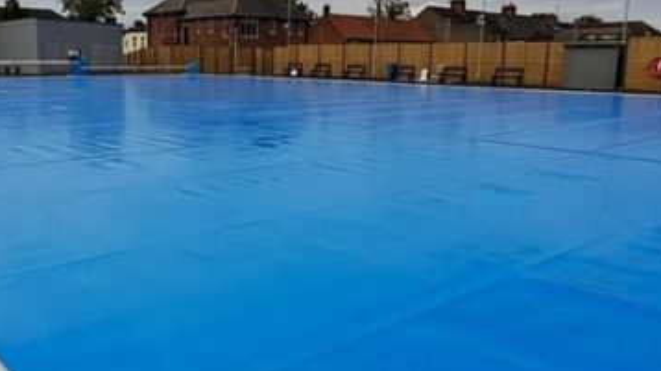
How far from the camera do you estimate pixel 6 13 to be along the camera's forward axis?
2572 inches

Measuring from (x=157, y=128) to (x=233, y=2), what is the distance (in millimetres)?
44299

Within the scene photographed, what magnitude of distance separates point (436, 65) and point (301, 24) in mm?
29764

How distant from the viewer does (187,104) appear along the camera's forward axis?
55.8 feet

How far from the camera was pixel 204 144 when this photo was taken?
9.71m

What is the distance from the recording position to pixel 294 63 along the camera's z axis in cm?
3685

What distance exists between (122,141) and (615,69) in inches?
840

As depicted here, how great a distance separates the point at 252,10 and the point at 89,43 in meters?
19.4

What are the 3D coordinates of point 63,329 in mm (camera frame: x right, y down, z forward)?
(-1383, 736, 3276)

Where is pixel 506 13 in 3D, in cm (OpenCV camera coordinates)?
(1846, -1861, 7257)

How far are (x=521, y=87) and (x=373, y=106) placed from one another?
39.9ft

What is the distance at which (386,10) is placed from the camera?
79.5 meters

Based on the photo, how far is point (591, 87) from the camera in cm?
2614

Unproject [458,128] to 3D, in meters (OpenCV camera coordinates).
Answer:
(2.31, -1.10, 12.57)

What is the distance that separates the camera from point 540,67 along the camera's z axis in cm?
2822

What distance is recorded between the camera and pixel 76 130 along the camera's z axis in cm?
1112

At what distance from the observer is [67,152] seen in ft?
28.7
